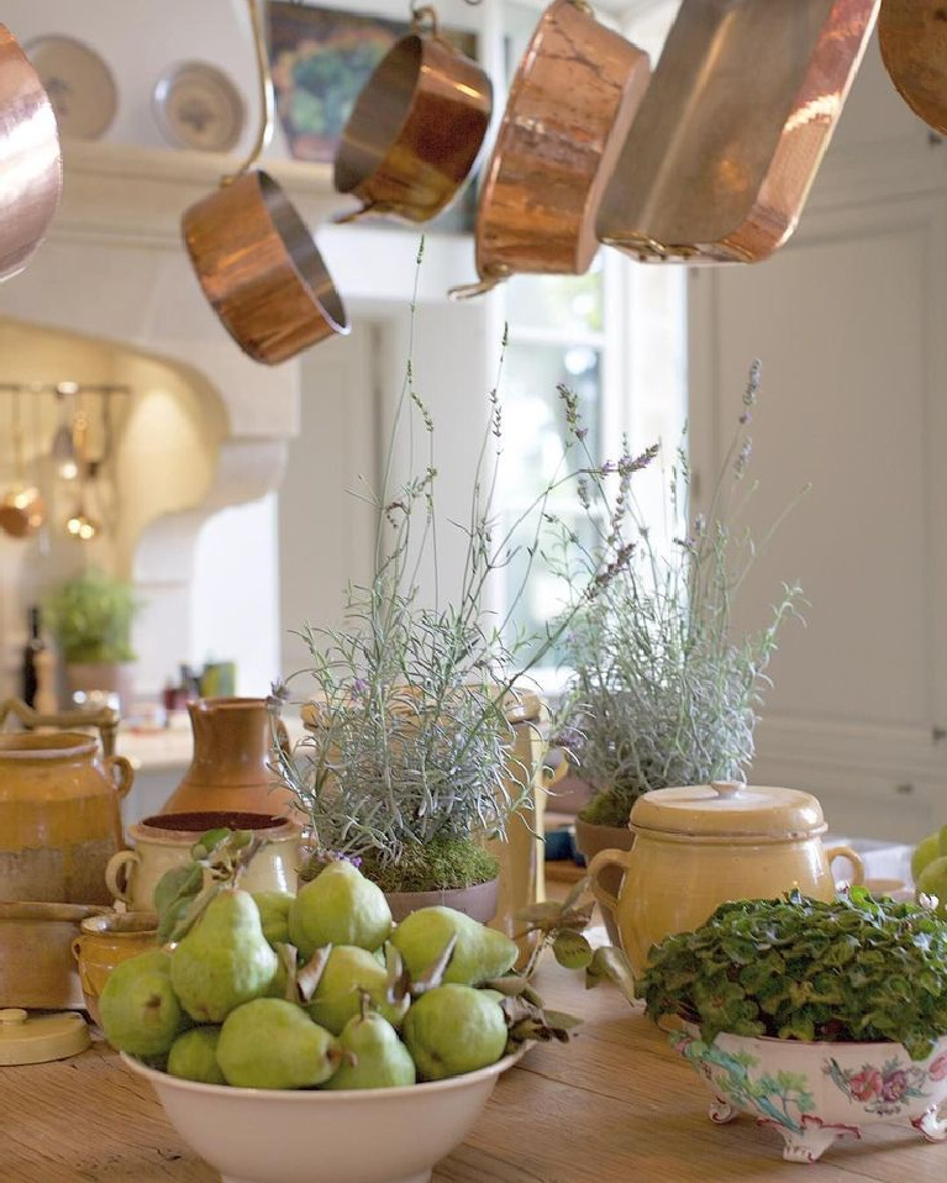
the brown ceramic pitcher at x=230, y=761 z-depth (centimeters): 250
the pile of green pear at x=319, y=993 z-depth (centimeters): 186
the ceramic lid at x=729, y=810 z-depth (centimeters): 216
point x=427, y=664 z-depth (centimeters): 219
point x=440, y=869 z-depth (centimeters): 214
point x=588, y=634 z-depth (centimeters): 256
